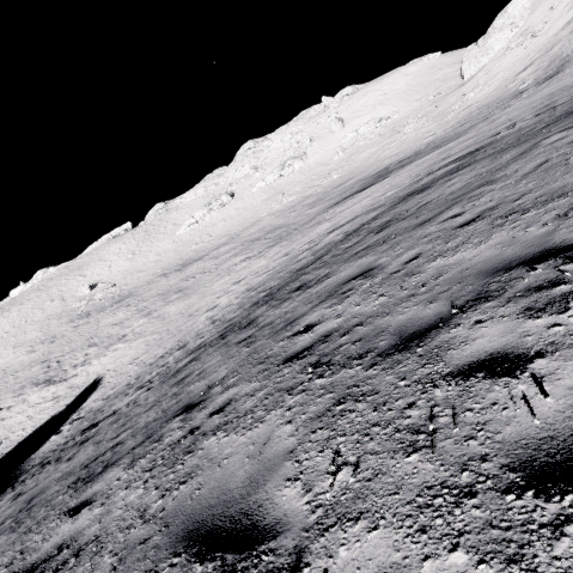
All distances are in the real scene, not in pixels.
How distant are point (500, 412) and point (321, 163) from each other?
65.9 meters

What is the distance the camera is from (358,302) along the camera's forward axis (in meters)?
6.50

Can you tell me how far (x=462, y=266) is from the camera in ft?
17.2

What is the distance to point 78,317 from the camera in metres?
57.5

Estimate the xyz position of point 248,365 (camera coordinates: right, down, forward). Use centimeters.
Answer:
(-66, 139, 695)

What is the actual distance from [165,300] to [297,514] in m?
40.4

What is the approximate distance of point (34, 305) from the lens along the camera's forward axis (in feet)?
220

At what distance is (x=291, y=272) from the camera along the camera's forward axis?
1679cm

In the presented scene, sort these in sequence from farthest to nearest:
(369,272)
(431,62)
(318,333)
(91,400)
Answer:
(431,62) → (91,400) → (369,272) → (318,333)

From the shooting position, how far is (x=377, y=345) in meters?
4.45

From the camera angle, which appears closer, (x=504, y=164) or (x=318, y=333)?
(x=318, y=333)

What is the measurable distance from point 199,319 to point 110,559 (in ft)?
76.0

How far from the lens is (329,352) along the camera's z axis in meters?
5.16

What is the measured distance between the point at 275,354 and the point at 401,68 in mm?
83899

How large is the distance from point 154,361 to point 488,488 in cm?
2376

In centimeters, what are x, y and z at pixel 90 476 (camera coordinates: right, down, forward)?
(-346, 336, 720)

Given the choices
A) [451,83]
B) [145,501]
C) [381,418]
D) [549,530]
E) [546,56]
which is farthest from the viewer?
[451,83]

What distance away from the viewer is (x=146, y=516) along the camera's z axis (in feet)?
13.6

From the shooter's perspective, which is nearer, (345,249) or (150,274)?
(345,249)

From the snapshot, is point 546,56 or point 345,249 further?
point 546,56

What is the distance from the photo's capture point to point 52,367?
4023 centimetres

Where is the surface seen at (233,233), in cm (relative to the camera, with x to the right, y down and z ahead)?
(-796, -824, 5927)

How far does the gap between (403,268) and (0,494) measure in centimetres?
2017
